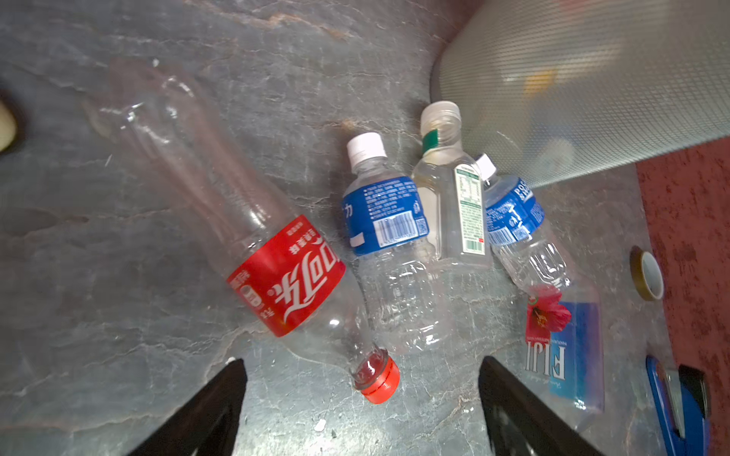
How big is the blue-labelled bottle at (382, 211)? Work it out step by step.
True size ≈ 15.9 cm
Edges: (362, 134), (418, 351)
Size in the image = sqrt((418 - 362)^2 + (351 - 134)^2) = 224 px
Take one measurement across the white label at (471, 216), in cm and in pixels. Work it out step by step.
True size ≈ 7.7 cm
Edges: (466, 164), (476, 254)
Size in the image = sqrt((476 - 466)^2 + (254 - 164)^2) = 91 px
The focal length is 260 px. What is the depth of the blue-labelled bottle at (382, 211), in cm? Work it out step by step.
Depth = focal length * true size / size in the image = 260 * 15.9 / 224 = 18.5 cm
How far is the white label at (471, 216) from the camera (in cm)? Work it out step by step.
Depth = focal length * true size / size in the image = 260 * 7.7 / 91 = 22.0 cm
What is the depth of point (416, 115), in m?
0.30
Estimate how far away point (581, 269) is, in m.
0.41
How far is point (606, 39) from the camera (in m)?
0.18
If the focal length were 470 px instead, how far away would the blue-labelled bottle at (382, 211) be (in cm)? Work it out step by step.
Depth = focal length * true size / size in the image = 470 * 15.9 / 224 = 33.4 cm
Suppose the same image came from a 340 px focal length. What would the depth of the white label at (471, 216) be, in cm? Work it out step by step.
Depth = focal length * true size / size in the image = 340 * 7.7 / 91 = 28.8 cm
